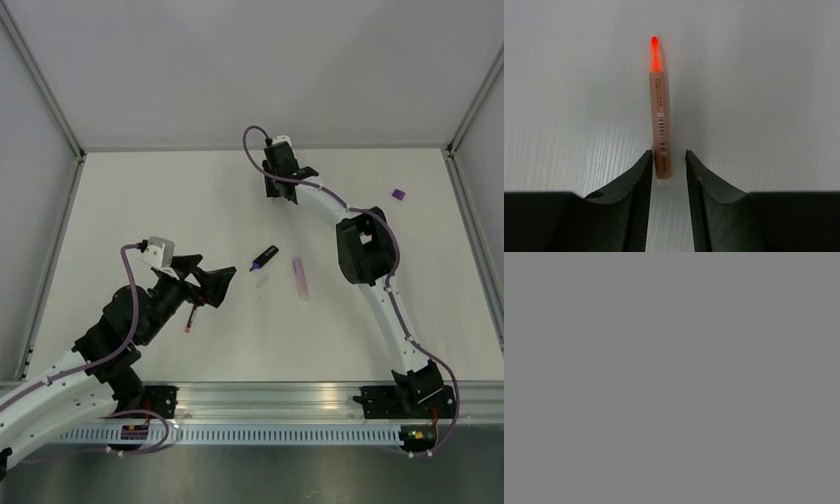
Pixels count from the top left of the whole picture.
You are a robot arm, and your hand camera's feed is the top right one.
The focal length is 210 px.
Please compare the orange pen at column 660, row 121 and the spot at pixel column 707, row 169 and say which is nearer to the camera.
The spot at pixel column 707, row 169.
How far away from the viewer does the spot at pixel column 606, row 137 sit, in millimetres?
About 155 mm.
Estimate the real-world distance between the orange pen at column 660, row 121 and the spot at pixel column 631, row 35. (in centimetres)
About 6.8 cm.
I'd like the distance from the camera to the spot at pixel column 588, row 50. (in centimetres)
About 15.3 cm.
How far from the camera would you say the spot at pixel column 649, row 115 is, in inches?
About 6.1 in.
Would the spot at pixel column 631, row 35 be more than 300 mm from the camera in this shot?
No.
